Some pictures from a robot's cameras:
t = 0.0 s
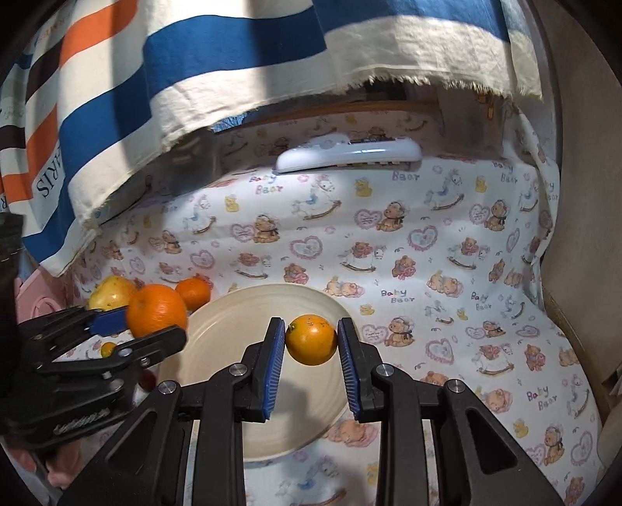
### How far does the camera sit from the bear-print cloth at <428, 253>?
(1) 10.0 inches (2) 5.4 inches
1

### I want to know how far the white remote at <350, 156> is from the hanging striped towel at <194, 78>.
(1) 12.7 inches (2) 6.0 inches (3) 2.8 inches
2

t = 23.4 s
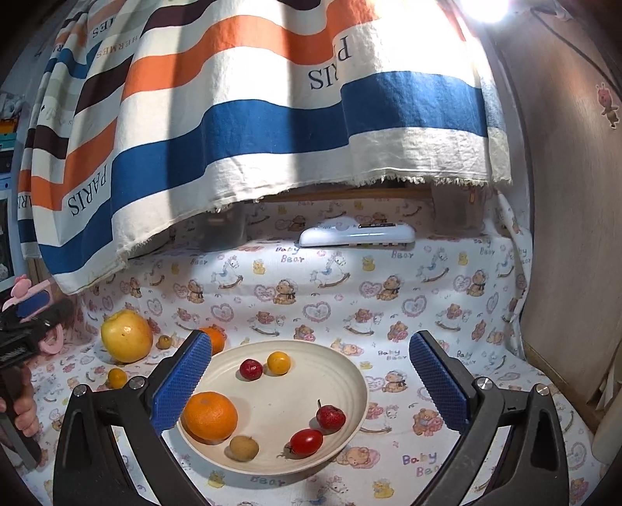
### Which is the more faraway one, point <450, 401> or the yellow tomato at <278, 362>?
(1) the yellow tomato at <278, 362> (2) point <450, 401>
1

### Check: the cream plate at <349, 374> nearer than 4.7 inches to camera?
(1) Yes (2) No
2

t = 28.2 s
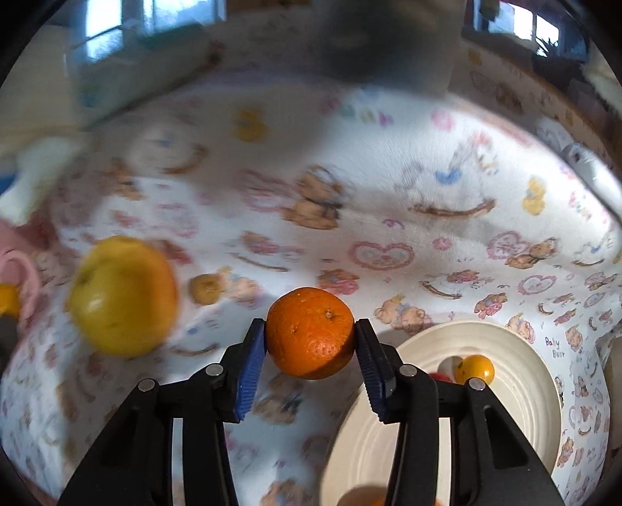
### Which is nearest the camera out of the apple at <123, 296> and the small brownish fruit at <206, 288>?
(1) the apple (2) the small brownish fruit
1

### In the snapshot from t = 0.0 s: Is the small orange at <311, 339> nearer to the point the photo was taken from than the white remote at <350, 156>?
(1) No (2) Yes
2

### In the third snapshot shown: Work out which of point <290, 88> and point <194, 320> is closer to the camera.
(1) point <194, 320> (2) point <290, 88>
2

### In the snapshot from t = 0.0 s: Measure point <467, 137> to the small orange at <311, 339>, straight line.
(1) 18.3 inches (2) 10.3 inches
2

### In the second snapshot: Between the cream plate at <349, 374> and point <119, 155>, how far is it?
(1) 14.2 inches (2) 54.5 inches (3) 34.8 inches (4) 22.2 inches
1

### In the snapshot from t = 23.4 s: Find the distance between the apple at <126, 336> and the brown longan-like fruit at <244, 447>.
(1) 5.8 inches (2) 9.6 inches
2

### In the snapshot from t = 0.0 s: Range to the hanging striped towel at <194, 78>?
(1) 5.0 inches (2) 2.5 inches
1

